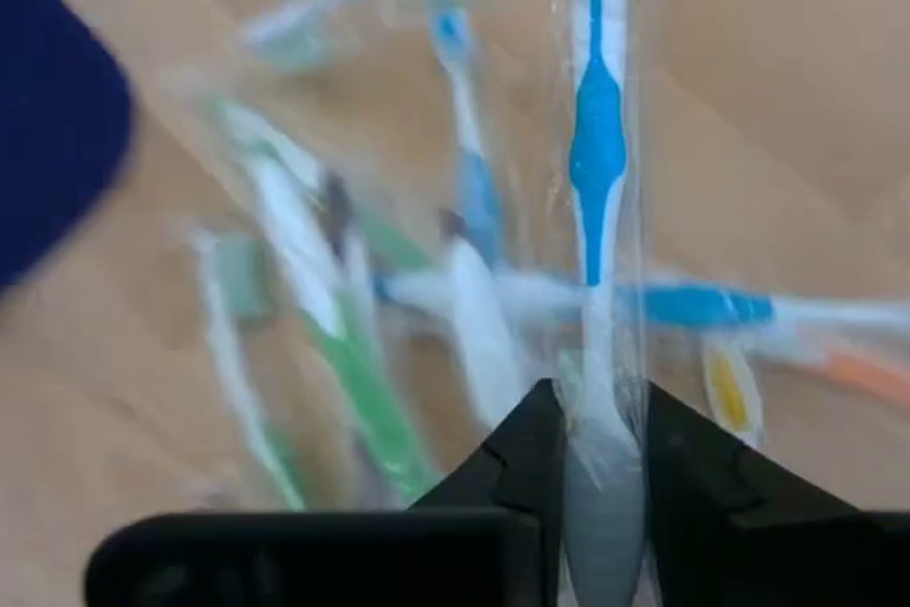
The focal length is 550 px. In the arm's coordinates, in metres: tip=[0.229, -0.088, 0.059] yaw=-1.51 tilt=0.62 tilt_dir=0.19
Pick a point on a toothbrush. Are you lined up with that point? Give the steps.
Toothbrush: at (604, 461)
Where the gripper would land if lowered straight down: (589, 398)
Error right in the picture ≈ 0.002 m
Error up in the picture ≈ -0.012 m
Picture right, in the arm's axes = (cos(yaw), sin(yaw)) = (cos(-1.51), sin(-1.51)) = (0.061, -0.998)
Picture up, in the arm's axes = (-sin(yaw), cos(yaw)) = (0.998, 0.061)
Move = error right × picture right + error up × picture up = 0.002 × (0.061, -0.998) + (-0.012) × (0.998, 0.061) = (-0.012, -0.003) m
Goal = tip + move = (0.229, -0.088) + (-0.012, -0.003) = (0.217, -0.091) m
Length of the move = √((-0.012)² + (-0.003)²) = 0.012 m
Lined up (within 0.02 m)? 0.012 < 0.02, so yes
